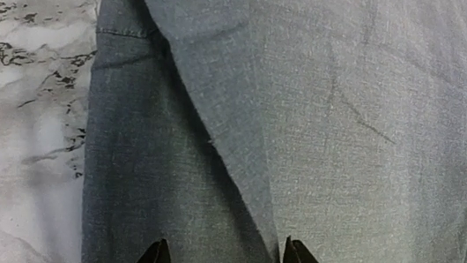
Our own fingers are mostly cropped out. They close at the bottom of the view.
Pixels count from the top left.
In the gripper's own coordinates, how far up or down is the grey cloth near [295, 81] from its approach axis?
It's 0.045 metres up in the gripper's frame.
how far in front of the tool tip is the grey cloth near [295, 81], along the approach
0.049 metres along the approach axis.
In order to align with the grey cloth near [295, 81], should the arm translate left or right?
Right, that's it.
